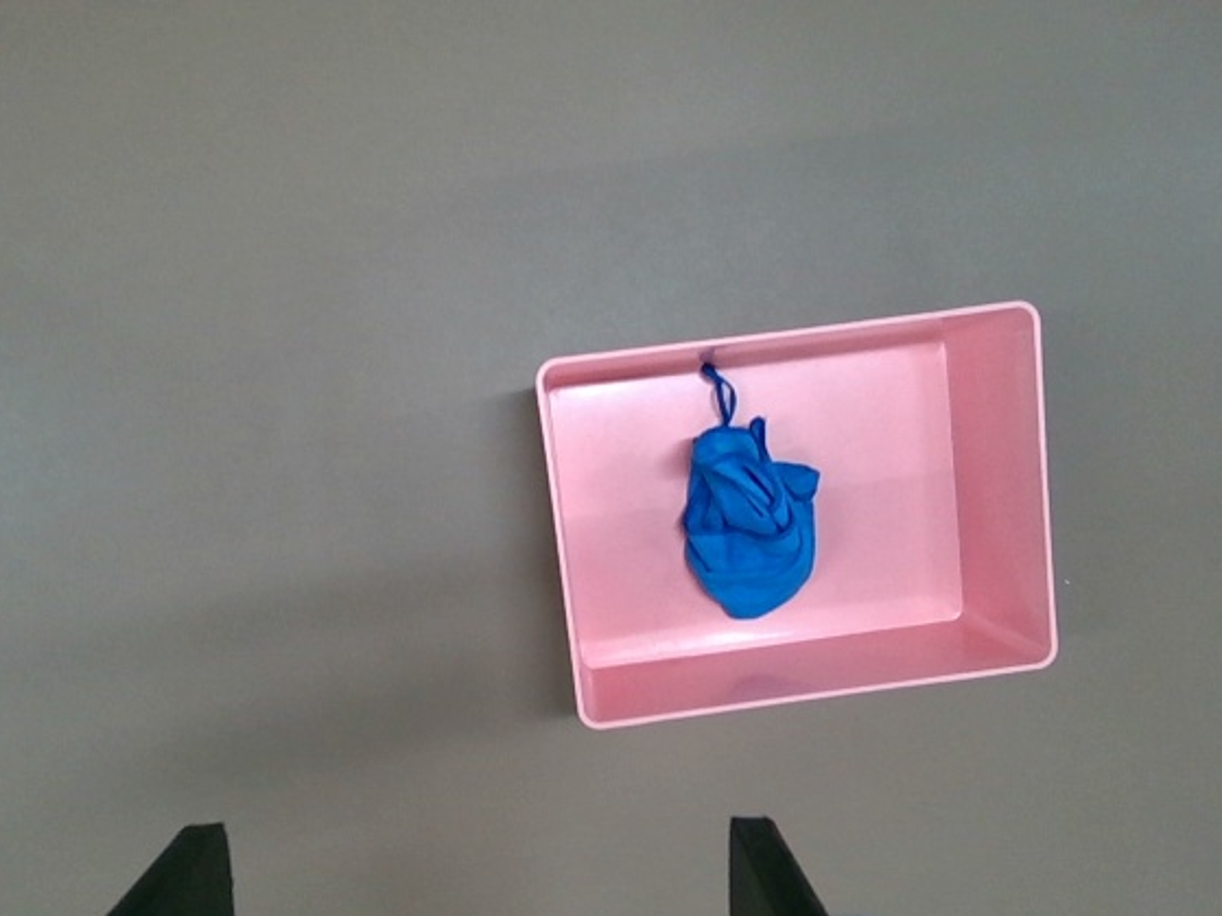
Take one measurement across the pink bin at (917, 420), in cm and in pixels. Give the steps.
Actual span ≈ 33.0 cm
Edge pixels: (558, 546), (1047, 486)
Apparent span = √((1047 - 558)² + (546 - 486)²) = 493 px
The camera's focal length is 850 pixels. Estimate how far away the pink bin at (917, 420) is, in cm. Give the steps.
Distance from the camera = focal length × actual span / apparent span = 850 × 33.0 / 493 = 56.9 cm
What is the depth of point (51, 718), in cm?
64.1
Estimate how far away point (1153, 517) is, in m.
0.638
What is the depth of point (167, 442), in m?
0.615
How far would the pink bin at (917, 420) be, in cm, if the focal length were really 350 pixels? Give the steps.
Distance from the camera = focal length × actual span / apparent span = 350 × 33.0 / 493 = 23.4 cm
